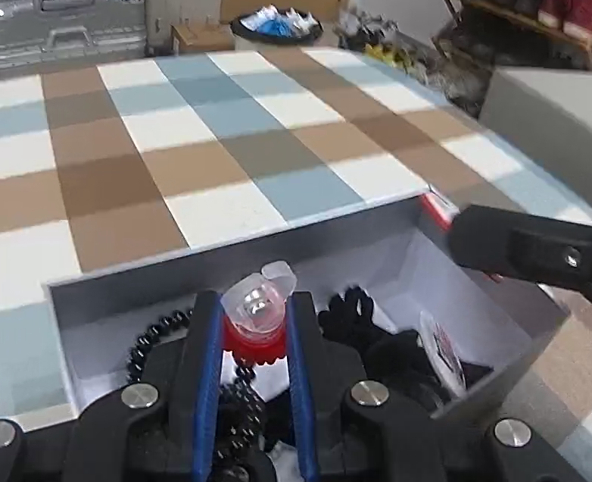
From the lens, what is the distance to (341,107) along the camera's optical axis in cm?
44.0

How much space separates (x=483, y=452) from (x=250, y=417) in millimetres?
91

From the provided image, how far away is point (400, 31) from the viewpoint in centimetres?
210.1

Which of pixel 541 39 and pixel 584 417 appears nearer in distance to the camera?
pixel 584 417

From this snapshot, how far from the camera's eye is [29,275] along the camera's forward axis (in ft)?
0.74

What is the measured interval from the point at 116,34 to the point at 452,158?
1.19m

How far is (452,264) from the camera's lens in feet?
0.74

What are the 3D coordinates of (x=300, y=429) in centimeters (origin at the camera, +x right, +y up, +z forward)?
(0.1, -3.5, 8.2)

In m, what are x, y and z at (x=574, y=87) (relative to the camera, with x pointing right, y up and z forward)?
(0.368, 0.186, 0.504)

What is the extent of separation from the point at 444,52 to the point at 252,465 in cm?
177.9

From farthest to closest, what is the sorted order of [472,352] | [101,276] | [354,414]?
[472,352] > [101,276] > [354,414]

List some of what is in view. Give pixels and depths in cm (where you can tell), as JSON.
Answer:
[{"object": "checked tablecloth", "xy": [116, 167], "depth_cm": 31.2}, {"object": "grey open box", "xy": [94, 318], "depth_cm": 16.3}, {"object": "round badge", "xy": [443, 348], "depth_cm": 18.6}, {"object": "black bead bracelet", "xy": [151, 340]}]

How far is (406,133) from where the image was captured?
420 millimetres

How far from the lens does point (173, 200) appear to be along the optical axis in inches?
11.62

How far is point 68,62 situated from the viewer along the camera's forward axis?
1.19 metres

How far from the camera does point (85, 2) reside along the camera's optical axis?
1110mm

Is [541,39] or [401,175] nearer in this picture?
[401,175]

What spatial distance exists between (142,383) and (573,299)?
289 millimetres
